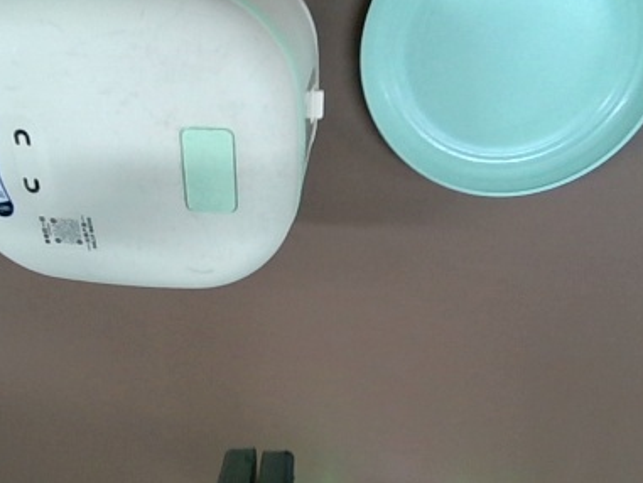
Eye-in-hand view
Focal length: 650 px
Figure out whether point (201, 113) or point (358, 70) is nearer the camera.
=> point (201, 113)
Figure out whether the rice cooker at (118, 117) or point (562, 240) is nearer the camera.
=> the rice cooker at (118, 117)
Figure out whether point (593, 416) or point (110, 29) is nearer the camera.
=> point (110, 29)
Figure out whether point (91, 178) or point (95, 392) is nearer the camera.
=> point (91, 178)
Measure point (110, 29) to the rice cooker at (118, 117), straight line. In inches, please.
=> 1.6 inches
Can you estimate how far point (201, 113) is from point (562, 240), in inches?
=> 13.0 inches
